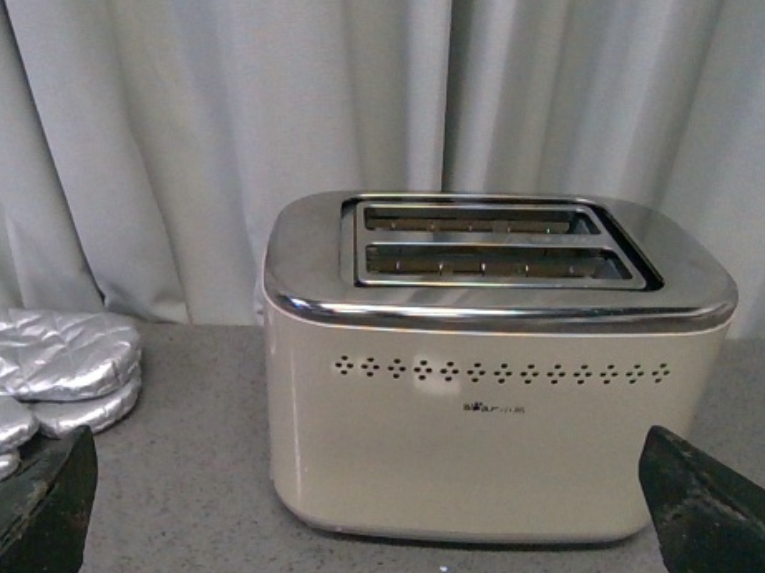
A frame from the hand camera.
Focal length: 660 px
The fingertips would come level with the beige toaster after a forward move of 19.3cm.
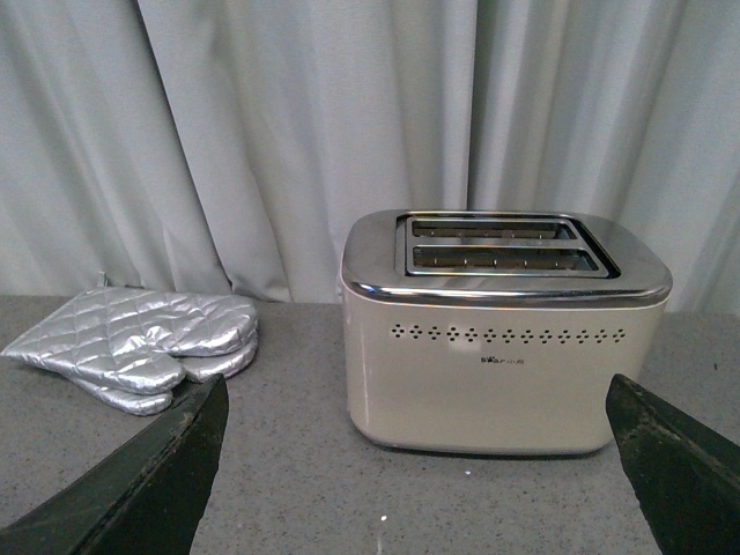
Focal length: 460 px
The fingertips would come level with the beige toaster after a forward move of 19.3cm.
